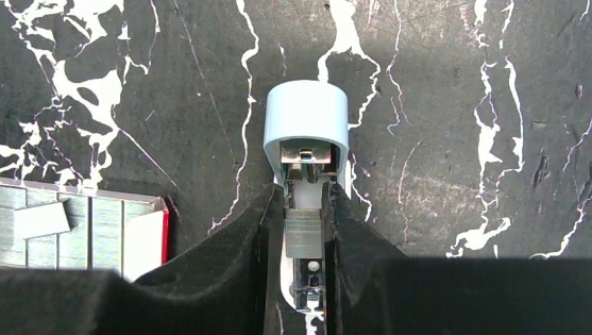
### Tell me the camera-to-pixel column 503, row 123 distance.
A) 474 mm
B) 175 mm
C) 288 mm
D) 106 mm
B) 175 mm

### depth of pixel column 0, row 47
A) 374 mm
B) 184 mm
B) 184 mm

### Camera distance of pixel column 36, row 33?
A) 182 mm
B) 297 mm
A) 182 mm

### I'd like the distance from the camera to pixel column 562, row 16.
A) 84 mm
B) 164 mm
B) 164 mm

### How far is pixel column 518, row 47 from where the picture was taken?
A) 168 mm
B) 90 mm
A) 168 mm

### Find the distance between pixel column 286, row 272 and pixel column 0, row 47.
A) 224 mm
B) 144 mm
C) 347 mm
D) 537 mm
B) 144 mm

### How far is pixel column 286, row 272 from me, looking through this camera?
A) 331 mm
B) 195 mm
B) 195 mm

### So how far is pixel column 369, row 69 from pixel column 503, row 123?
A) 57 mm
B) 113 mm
A) 57 mm

